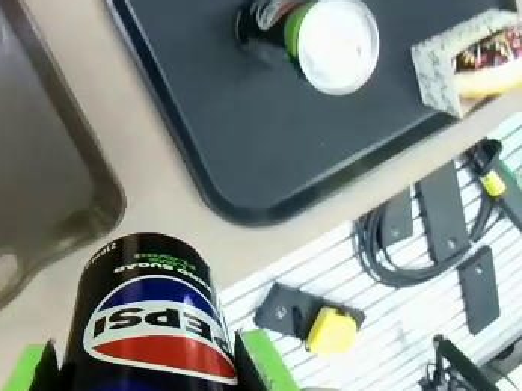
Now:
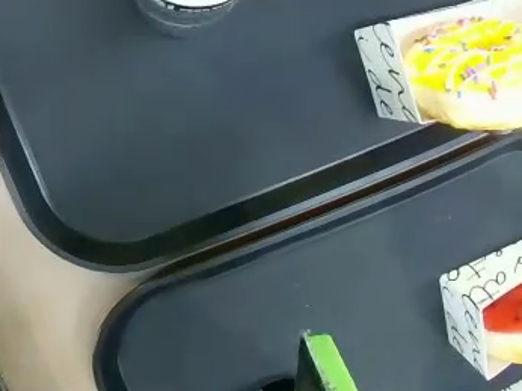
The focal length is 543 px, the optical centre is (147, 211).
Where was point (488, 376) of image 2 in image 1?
out of view
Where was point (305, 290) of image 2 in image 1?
out of view
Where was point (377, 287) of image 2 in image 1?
out of view
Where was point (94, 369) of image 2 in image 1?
out of view
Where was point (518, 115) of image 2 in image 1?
out of view
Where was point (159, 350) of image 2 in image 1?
out of view
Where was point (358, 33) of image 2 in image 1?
out of view
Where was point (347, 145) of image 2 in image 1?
out of view
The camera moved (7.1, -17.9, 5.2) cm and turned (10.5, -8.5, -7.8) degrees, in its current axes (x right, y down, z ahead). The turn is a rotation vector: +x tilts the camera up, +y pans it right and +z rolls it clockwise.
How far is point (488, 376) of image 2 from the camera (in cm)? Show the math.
In image 1: out of view, so can't triangulate
Depth: about 26.8 cm
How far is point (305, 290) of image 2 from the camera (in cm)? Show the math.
In image 1: out of view, so can't triangulate
Depth: about 31.3 cm
